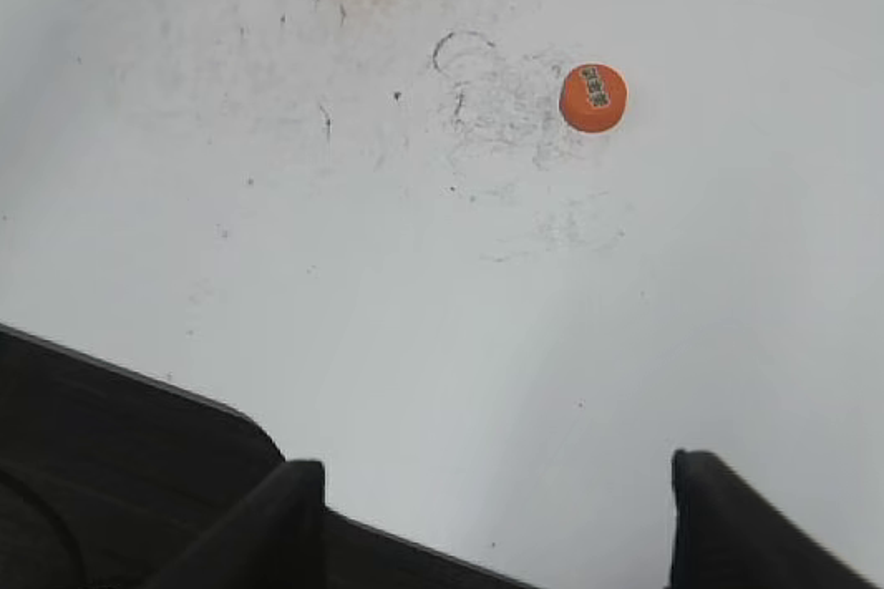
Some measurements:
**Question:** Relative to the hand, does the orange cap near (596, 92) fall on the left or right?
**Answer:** Easy: right.

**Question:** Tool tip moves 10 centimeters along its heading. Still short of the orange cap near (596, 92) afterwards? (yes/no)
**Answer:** yes

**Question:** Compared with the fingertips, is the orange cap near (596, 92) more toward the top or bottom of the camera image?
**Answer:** The orange cap near (596, 92) is closer to the top edge than the fingertips.

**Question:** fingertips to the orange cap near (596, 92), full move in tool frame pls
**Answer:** It's 4.7 centimeters to the right, 2.9 centimeters up and 27.4 centimeters forward in the gripper's frame.

